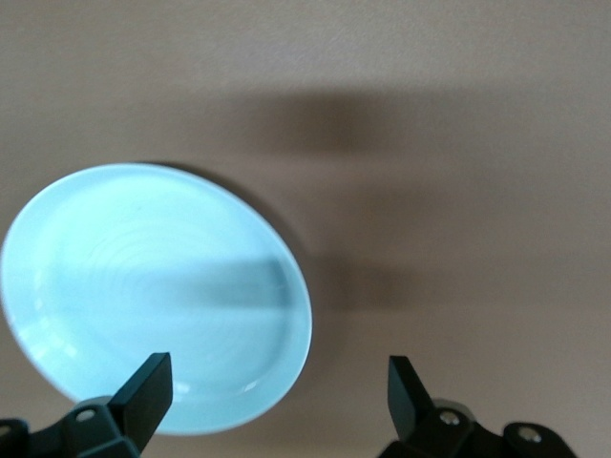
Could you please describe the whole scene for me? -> A round, pale blue plate or shallow dish rests on a plain beige-grey surface. Two black gripper fingers reach in from the bottom edge, and soft shadows fall across the surface and the dish.
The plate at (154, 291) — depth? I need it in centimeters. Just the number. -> 23.3
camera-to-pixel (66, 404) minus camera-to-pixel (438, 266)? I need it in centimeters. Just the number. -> 6.0
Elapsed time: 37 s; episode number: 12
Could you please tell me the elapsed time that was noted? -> 37 seconds
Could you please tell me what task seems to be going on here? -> The open gripper is near the dish, possibly to pick it up or having just put it down, though the photo alone doesn't settle which.
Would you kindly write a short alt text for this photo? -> A robot gripper's view of a light blue dish on a plain, shadowed surface.
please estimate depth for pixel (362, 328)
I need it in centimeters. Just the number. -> 23.5
